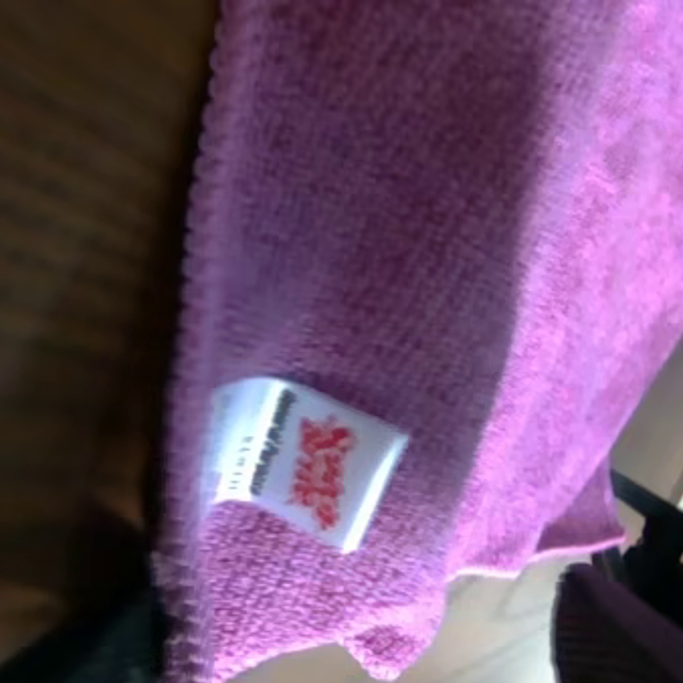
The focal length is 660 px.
- Measured side to side, is the white label at pixel (300, 455) larger than 0.009m?
- Yes
- what's the real distance the cloth at pixel (475, 154) to the white label at pixel (300, 455)
- 0.052m
